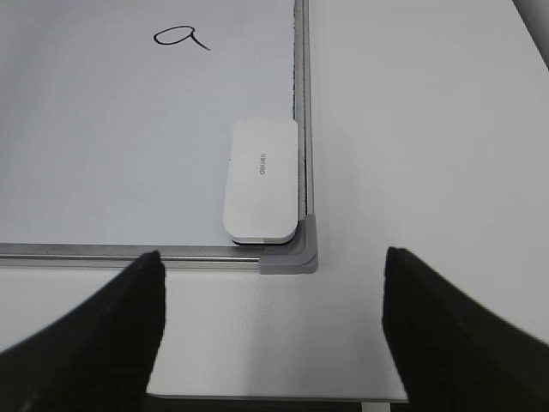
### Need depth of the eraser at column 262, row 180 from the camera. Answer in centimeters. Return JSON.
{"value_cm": 35.3}

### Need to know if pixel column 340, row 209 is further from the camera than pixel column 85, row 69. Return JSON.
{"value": false}

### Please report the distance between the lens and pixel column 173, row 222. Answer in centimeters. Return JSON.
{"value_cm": 36.6}

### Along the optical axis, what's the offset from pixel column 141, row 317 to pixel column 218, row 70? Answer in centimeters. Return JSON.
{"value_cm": 38.0}

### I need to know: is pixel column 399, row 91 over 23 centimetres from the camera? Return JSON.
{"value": true}

